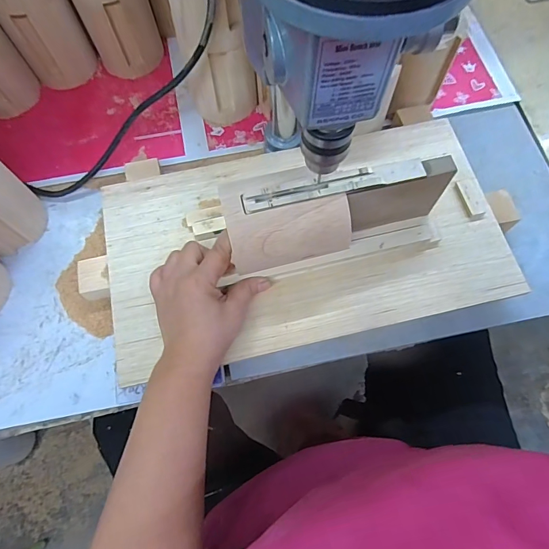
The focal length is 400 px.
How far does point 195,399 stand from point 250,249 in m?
0.122

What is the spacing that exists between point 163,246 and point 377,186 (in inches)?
8.41

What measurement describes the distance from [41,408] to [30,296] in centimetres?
11.5

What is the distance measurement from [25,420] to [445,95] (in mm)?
590

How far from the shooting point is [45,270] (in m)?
0.418

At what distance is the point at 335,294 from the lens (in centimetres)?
37.4

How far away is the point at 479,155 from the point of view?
0.480 m

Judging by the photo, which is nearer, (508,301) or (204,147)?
(508,301)

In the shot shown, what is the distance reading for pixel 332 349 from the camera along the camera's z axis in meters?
0.389

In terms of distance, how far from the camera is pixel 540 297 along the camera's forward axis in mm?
390

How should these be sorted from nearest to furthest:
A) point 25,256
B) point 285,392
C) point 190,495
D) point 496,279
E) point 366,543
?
1. point 366,543
2. point 190,495
3. point 496,279
4. point 25,256
5. point 285,392

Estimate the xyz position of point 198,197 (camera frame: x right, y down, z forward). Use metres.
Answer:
(-0.079, -0.080, 0.412)

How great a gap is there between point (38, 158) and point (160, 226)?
0.193m

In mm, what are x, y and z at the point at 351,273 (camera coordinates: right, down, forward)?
(74, -1, 376)

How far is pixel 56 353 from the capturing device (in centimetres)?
38.8

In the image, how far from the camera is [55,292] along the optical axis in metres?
0.412

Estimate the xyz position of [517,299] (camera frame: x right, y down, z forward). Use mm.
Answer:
(245, 25, 399)

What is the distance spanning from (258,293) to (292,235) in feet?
0.241

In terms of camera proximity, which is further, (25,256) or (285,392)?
(285,392)

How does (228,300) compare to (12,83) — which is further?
(12,83)

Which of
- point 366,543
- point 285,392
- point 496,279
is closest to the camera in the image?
point 366,543

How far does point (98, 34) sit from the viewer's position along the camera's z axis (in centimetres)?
47.1

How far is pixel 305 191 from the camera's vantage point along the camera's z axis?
12.38 inches
